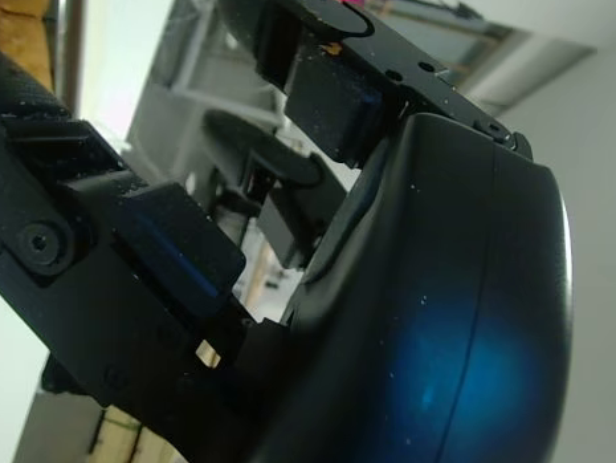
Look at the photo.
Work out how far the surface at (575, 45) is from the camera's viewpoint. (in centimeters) 395.3
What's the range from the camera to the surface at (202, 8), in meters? 2.716
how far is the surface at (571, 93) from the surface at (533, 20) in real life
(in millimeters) 849
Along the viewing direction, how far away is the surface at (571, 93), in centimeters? 401.8
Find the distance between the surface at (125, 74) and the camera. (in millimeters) 509
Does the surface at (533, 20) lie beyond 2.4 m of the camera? Yep
